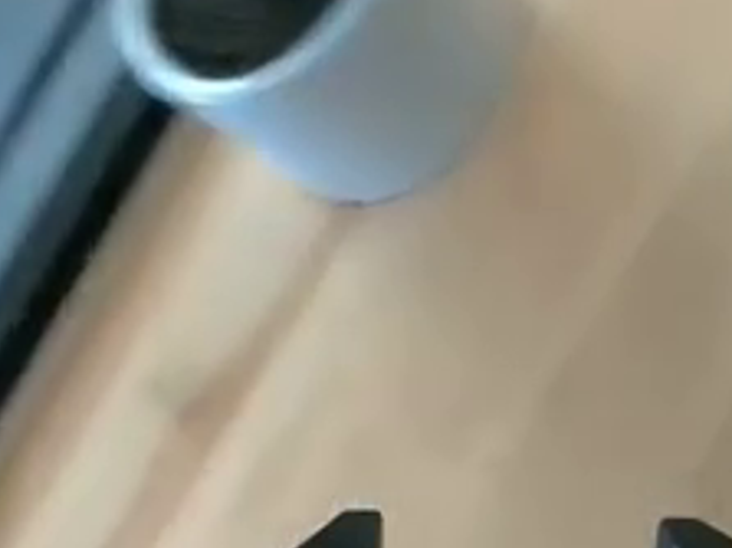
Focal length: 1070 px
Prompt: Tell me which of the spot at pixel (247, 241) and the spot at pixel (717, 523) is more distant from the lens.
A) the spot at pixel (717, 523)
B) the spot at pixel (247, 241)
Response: B)

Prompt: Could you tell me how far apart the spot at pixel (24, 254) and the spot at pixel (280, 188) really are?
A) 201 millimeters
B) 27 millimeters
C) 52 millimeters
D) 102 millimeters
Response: D)

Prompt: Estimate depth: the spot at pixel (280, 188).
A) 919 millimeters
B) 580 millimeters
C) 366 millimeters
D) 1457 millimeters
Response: C)

